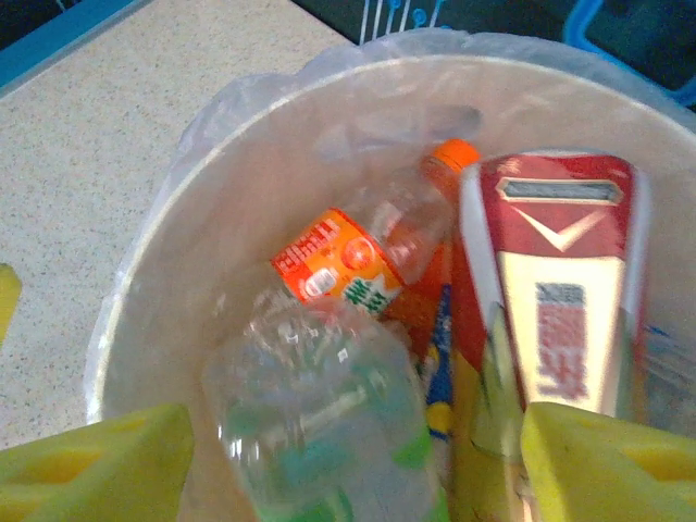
depth of the green-label bottle at (315,397) Answer: 203 mm
What distance is there between the green-label bottle at (315,397) and the spot at pixel (53,344)? Answer: 346 mm
Give me the depth of the spot at pixel (621,209). Answer: 142 mm
